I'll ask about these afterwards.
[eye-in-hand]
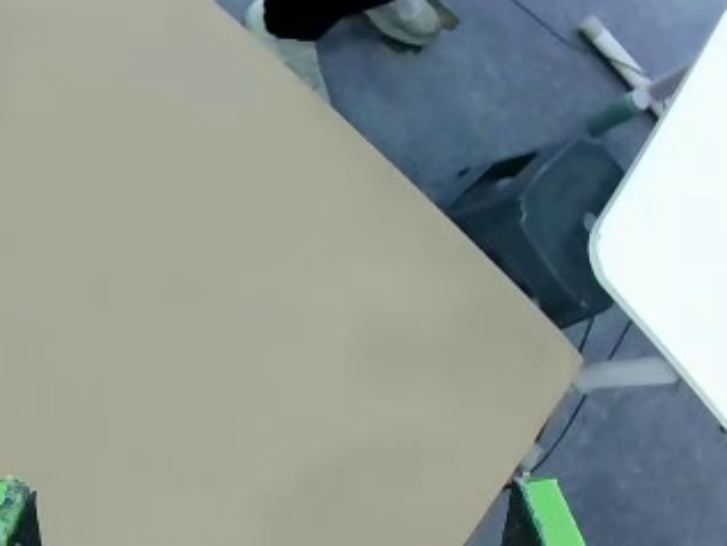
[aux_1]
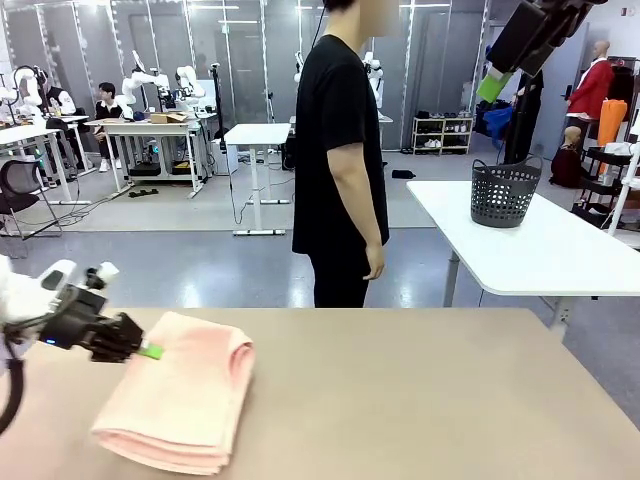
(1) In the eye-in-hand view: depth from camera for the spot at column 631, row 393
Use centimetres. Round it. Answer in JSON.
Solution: {"result_cm": 194}
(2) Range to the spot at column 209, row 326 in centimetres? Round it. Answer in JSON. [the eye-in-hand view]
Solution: {"result_cm": 70}
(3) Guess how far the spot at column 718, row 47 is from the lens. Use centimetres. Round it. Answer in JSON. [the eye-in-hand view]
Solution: {"result_cm": 102}
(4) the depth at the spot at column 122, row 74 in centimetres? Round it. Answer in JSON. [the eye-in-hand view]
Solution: {"result_cm": 71}
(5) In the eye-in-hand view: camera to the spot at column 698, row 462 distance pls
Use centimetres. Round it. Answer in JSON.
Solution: {"result_cm": 200}
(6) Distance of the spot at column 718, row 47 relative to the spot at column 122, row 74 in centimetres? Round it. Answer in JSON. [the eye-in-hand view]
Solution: {"result_cm": 77}
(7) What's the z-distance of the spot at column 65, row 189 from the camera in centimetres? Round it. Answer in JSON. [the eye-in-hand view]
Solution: {"result_cm": 67}
